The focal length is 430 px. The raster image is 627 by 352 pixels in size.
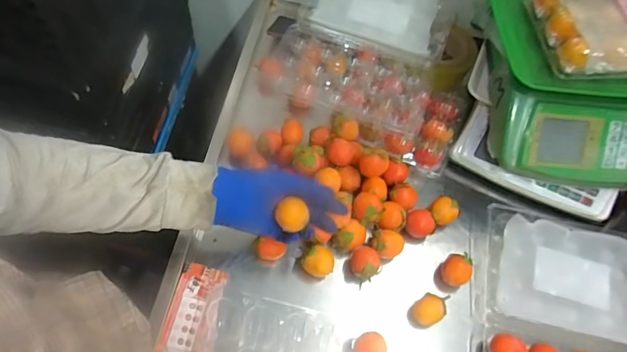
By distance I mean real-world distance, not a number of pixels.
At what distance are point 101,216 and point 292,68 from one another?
387 mm

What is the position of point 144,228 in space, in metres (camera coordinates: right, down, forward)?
(-0.174, 0.054, 0.424)

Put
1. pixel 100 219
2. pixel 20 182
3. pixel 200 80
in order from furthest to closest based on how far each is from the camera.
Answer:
pixel 200 80, pixel 100 219, pixel 20 182

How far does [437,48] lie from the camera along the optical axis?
0.70 metres

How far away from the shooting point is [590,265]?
607 mm

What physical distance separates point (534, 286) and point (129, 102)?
2.154 ft

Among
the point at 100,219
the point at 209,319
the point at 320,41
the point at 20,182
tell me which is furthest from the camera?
the point at 320,41

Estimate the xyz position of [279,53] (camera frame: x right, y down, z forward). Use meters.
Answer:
(-0.056, -0.197, 0.684)

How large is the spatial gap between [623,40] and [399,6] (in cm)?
33.3

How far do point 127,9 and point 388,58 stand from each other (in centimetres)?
40.6

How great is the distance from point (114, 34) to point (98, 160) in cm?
27.0

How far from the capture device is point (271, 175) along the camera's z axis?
0.47 meters

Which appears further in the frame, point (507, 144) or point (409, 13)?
point (409, 13)

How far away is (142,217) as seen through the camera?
412 millimetres

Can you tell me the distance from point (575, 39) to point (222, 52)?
755 mm

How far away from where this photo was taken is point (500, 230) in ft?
1.99

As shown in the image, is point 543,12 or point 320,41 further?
point 320,41

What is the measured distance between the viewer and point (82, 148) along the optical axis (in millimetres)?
401

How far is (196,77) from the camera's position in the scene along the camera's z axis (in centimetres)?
109.1

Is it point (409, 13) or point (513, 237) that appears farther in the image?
point (409, 13)

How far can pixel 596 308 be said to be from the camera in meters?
0.58

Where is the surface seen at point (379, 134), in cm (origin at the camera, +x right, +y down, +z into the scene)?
(9.8, -6.4, 66.1)

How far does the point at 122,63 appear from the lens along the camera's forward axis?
1.985 feet
